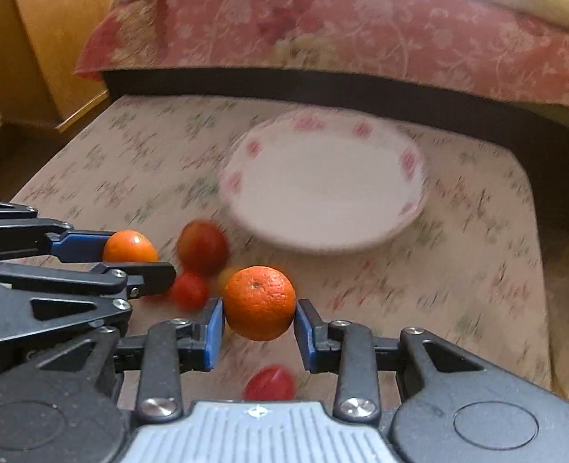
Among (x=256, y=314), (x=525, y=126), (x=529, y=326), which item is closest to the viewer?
(x=256, y=314)

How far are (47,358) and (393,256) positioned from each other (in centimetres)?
24.6

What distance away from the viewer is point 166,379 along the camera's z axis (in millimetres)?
65

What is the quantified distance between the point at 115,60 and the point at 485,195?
52.5 cm

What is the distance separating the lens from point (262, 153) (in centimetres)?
33.3

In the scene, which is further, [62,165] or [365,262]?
[62,165]

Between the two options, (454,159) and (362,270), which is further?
(454,159)

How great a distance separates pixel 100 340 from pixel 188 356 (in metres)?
0.027

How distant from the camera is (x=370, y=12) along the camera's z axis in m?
0.309

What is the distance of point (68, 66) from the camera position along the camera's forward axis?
689 millimetres

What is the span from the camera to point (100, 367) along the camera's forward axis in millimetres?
65

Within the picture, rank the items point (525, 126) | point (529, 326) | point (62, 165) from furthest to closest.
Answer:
point (62, 165) → point (525, 126) → point (529, 326)

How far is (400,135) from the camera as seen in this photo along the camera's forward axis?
310 mm

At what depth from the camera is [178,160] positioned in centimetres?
36.5

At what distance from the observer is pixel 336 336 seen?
0.336ft

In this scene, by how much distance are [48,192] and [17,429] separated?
0.403 metres

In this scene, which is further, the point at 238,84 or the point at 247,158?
the point at 238,84

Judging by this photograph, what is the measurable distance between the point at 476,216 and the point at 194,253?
0.248 m

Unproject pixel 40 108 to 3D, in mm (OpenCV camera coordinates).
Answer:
(-681, -349, 732)

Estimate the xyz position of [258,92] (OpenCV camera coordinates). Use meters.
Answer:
(-0.032, -0.181, 0.419)

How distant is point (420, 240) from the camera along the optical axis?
10.60 inches

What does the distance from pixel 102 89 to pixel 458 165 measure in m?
0.945

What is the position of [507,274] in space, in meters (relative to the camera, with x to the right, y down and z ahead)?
(0.187, 0.036, 0.237)
